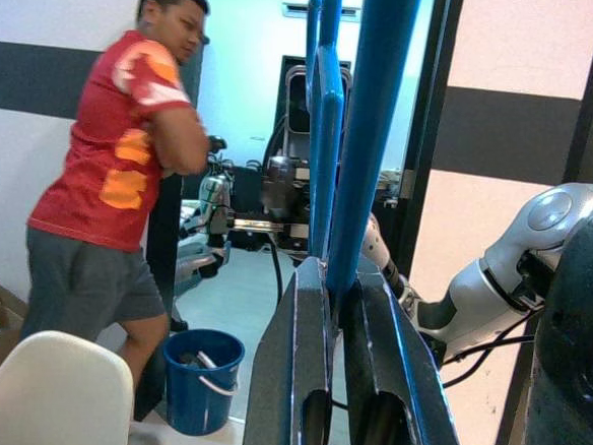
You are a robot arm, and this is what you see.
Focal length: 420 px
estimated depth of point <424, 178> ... 1076 mm
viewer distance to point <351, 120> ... 64 mm
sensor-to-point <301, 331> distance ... 76 mm
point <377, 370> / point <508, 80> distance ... 1123 mm
